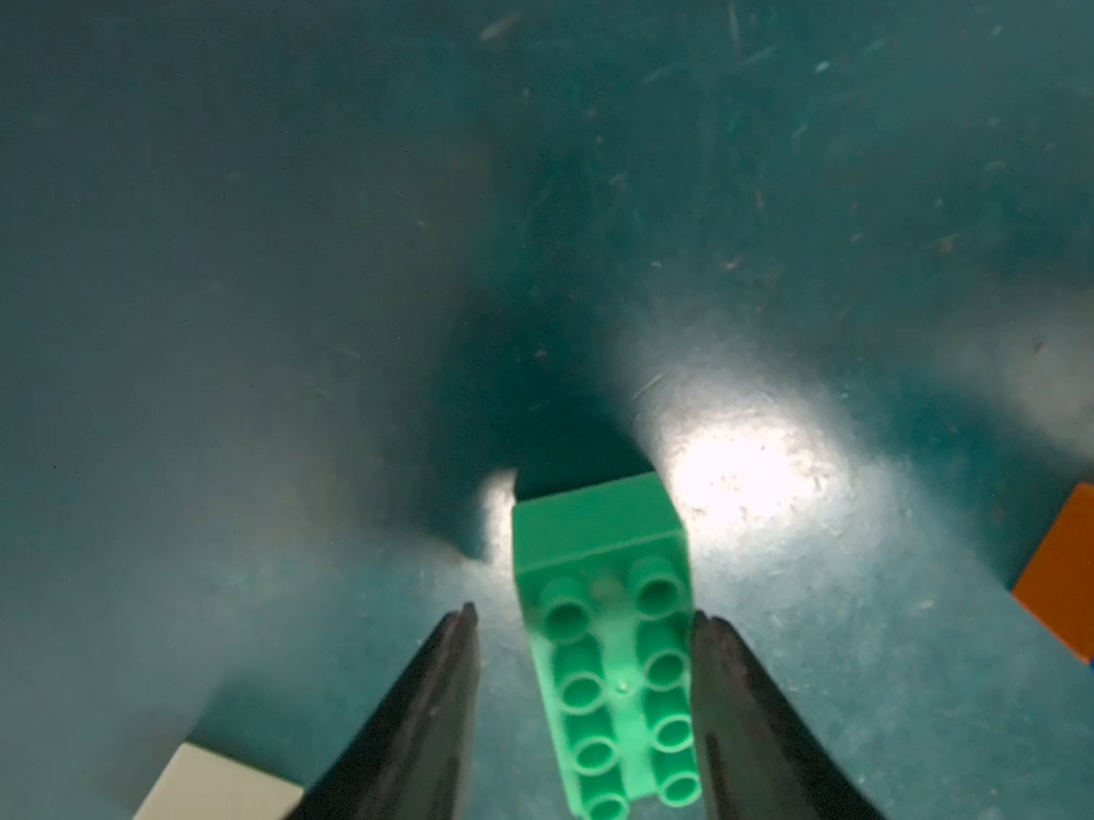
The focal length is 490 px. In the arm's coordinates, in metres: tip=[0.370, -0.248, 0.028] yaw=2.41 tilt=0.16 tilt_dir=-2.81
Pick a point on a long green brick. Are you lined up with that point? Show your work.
Long green brick: pixel (608, 673)
Going straight down, the gripper lands at: (589, 648)
Error right in the picture ≈ 0.003 m
Error up in the picture ≈ 0.003 m
Picture right, in the arm's axes = (cos(yaw), sin(yaw)) = (cos(2.41), sin(2.41)) = (-0.744, 0.668)
Picture up, in the arm's axes = (-sin(yaw), cos(yaw)) = (-0.668, -0.744)
Move = error right * picture right + error up * picture up = 0.003 * (-0.744, 0.668) + 0.003 * (-0.668, -0.744) = (-0.004, 0.000) m
Target = tip + move = (0.370, -0.248) + (-0.004, 0.000) = (0.366, -0.248) m
Length of the move = sqrt((-0.004)^2 + 0.000^2) = 0.004 m
Lined up (within 0.02 m)? 0.004 < 0.02, so yes
